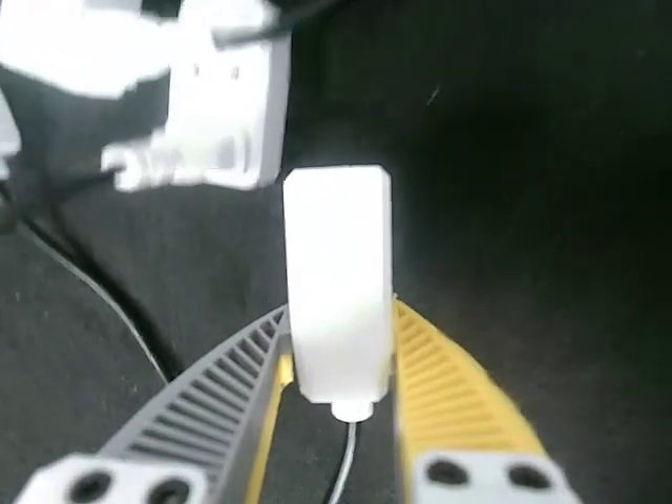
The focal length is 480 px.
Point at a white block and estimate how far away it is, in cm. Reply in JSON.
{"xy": [337, 207], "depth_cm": 10.4}
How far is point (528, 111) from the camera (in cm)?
13.5
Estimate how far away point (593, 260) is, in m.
0.140
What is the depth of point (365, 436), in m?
0.169
